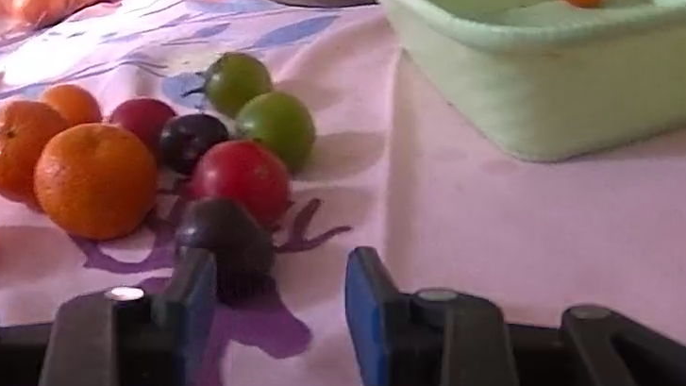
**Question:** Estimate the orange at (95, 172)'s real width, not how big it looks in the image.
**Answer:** 4.0 cm

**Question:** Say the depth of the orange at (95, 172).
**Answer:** 21.8 cm

